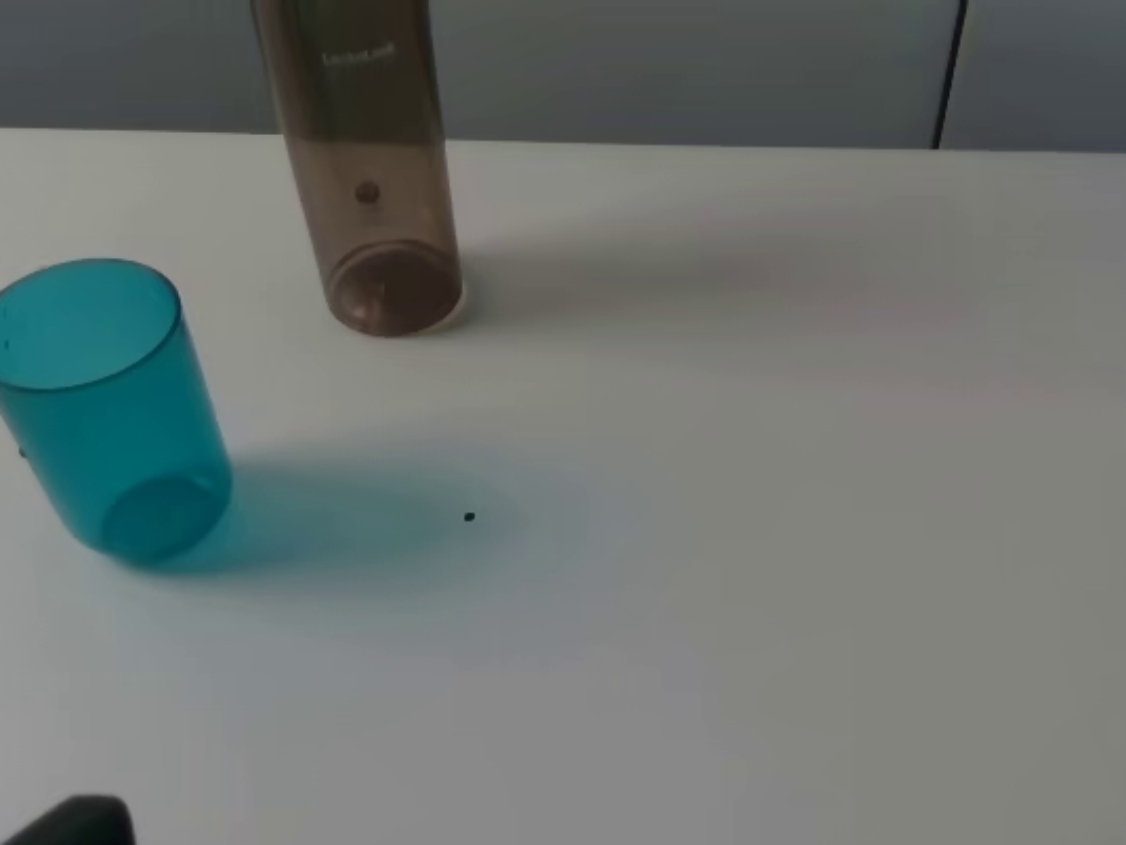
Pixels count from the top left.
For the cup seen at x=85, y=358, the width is 6.4cm.
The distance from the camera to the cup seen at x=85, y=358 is 47.1cm.
